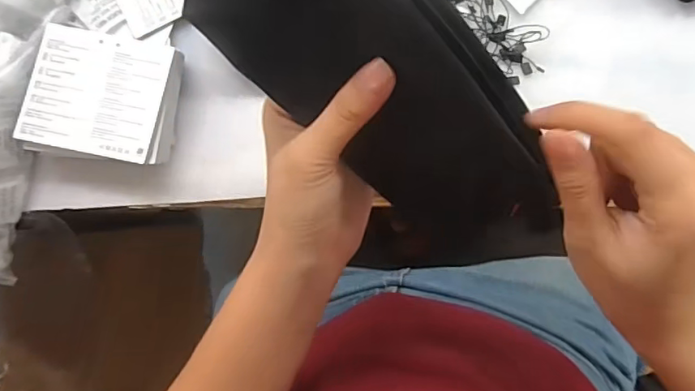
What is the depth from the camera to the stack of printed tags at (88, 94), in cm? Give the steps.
Opposite edges: (27, 86), (177, 109)
Actual span parallel to the image plane ≈ 11.7 cm
Apparent span = √((177 − 27)² + (109 − 86)²) = 152 px
Focal length ≈ 520 px
Distance = focal length × actual span ÷ apparent span = 520 × 11.7 ÷ 152 = 40.0 cm
